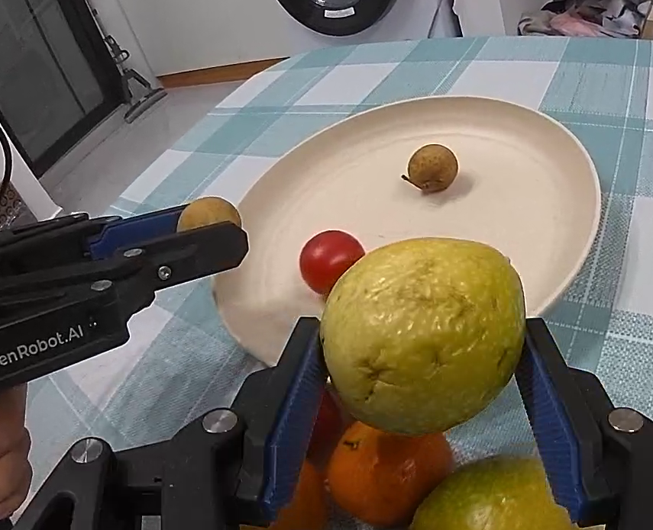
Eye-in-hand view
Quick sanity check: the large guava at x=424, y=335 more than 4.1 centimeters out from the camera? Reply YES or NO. YES
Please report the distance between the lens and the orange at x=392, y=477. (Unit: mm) approx. 127 millimeters
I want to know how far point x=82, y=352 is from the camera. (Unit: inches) approx. 4.8 inches
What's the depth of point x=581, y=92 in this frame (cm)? approx. 27.0 centimeters
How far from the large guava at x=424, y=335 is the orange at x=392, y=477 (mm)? approx. 60 millimeters
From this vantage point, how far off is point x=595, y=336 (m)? approx. 0.161 meters
